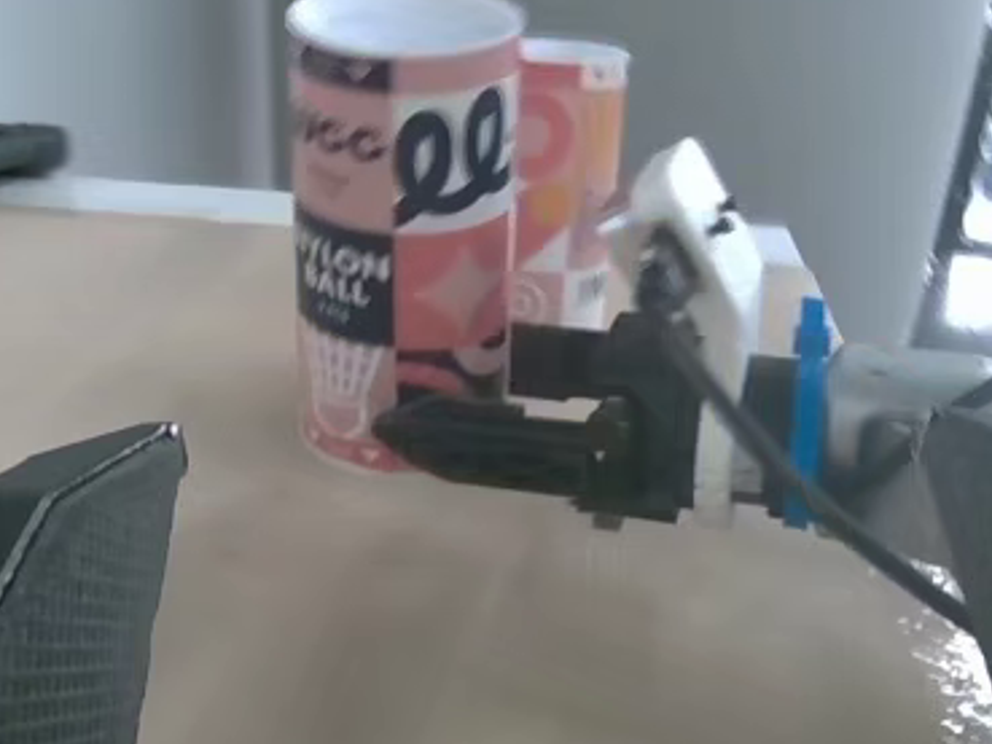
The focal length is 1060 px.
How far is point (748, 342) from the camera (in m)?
0.321
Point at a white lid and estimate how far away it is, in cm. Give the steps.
Pixel: (431, 6)
Opposite edges: (286, 20), (525, 20)
Span in pixels = 525 - 286 = 239 px
Real span: about 7.7 cm
Distance = focal length * real span / span in pixels = 1060 * 7.7 / 239 = 34.2 cm
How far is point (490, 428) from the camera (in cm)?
35.8
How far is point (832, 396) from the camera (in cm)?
31.8
